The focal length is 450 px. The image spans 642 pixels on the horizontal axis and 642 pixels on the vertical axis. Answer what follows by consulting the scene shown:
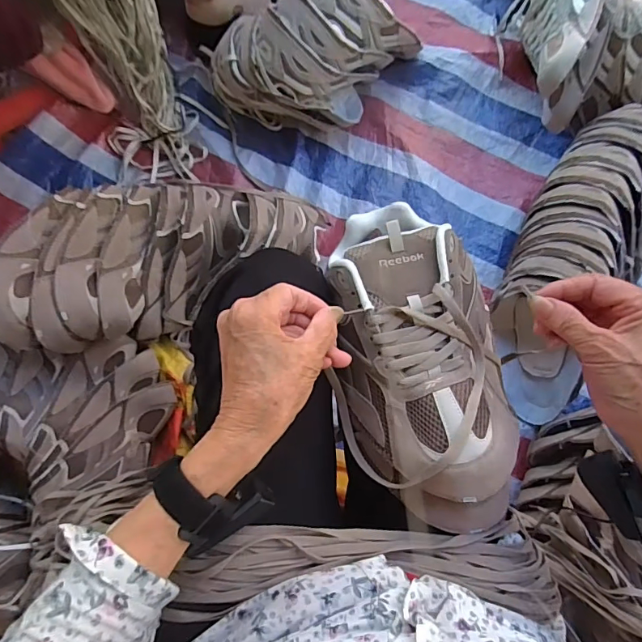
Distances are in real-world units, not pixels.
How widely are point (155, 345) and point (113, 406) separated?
14.3 cm

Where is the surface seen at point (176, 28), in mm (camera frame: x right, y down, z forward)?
(-280, -567, 1011)

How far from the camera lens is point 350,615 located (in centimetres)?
28.4

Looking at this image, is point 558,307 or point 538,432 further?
point 538,432

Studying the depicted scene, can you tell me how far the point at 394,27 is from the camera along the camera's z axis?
817 millimetres

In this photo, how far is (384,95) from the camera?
95.7cm

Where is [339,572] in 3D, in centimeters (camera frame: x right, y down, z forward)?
(1.4, 18.9, 31.7)

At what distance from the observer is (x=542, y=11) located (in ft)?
2.738

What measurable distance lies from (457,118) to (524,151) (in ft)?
0.479

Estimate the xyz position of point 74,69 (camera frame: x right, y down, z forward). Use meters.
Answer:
(-0.391, -0.395, 0.826)

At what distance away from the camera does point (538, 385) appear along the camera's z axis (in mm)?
785

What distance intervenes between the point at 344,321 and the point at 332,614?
22.4cm

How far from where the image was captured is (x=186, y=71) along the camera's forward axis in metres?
0.973

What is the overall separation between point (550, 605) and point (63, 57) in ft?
3.275

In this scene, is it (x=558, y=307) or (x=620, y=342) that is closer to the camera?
(x=620, y=342)

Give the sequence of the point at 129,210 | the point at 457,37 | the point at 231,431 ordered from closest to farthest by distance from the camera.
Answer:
the point at 231,431
the point at 129,210
the point at 457,37

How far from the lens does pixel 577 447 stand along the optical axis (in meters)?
0.675

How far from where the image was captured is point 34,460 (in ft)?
2.059

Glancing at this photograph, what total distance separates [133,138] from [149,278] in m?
0.349

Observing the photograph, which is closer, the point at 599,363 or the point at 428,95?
the point at 599,363

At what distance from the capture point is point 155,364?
2.452ft

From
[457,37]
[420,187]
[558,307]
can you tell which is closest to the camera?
[558,307]

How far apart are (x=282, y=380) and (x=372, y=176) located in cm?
69.5
